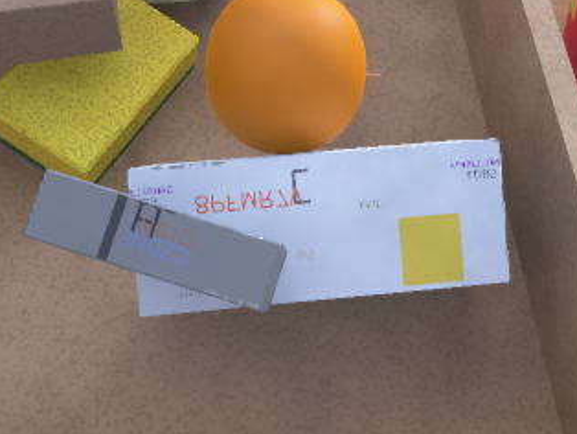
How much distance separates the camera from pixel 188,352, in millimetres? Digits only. 540
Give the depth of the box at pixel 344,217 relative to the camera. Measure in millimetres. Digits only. 470
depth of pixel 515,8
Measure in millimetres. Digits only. 524
